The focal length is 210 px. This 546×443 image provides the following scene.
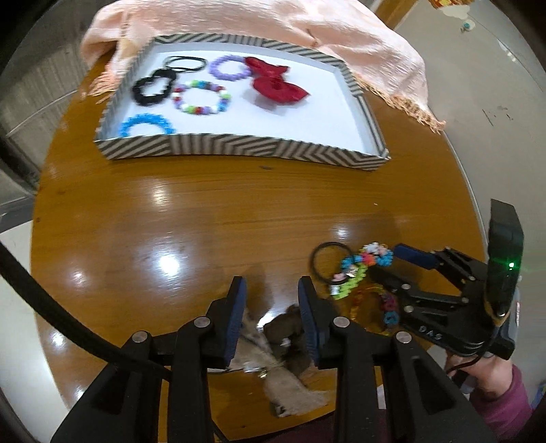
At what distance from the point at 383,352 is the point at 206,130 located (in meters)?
0.24

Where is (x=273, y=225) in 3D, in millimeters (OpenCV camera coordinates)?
(0, -2, 196)

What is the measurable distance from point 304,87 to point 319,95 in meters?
0.03

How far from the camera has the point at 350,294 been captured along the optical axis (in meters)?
0.20

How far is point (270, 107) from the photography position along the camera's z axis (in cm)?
23.2

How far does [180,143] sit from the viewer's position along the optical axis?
16.5cm

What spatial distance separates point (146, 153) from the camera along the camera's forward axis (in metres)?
0.17

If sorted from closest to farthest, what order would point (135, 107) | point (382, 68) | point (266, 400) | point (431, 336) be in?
1. point (431, 336)
2. point (266, 400)
3. point (135, 107)
4. point (382, 68)

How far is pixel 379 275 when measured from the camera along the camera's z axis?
0.18m

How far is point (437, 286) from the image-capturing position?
242 mm

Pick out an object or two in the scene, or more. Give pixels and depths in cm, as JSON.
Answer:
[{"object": "scrunchie", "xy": [285, 329], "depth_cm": 15.9}, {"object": "striped tray", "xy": [239, 148], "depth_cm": 18.9}]

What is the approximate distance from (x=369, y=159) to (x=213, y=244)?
0.638 feet

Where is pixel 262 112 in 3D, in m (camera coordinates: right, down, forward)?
(-0.014, -0.140, 0.226)

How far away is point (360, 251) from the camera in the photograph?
21.3cm

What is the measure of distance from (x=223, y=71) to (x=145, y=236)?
0.24 metres

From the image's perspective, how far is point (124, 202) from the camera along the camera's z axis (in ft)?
0.53

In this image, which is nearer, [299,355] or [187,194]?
[299,355]

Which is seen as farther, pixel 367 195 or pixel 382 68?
pixel 382 68
